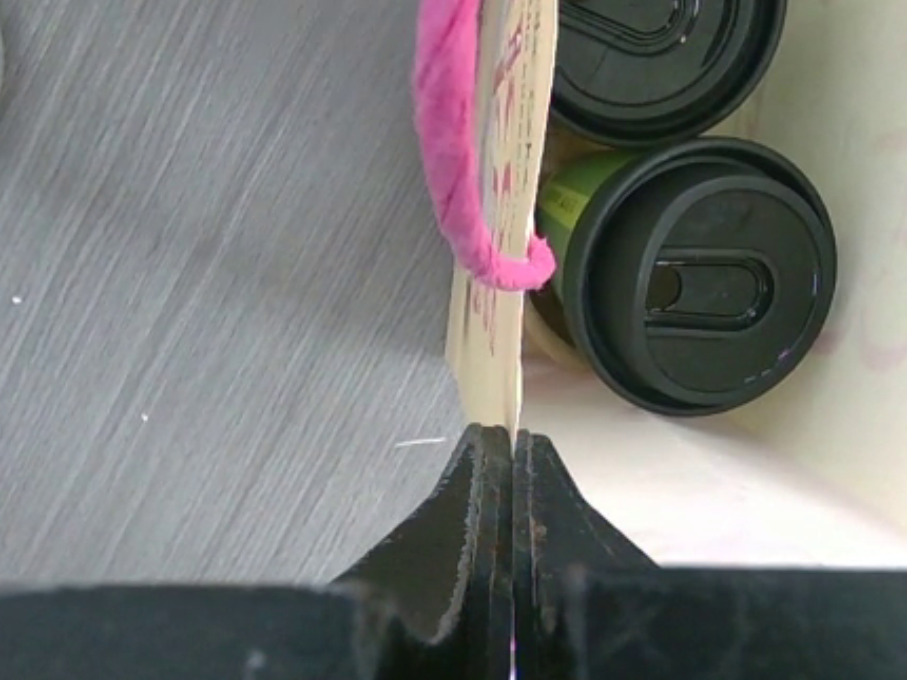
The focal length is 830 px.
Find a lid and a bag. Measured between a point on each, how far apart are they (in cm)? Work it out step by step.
Lid: pixel (709, 273), depth ≈ 24.3 cm
Bag: pixel (851, 465), depth ≈ 23.4 cm
Gap in the image plane ≈ 6.7 cm
Depth gap = 24.3 − 23.4 = 0.9 cm
Straight-line distance = √(gap in the image plane² + depth gap²) = √(6.7² + 0.9²) = 6.8 cm
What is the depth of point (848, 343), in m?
0.25
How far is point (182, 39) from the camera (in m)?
0.35
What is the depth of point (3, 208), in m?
0.35
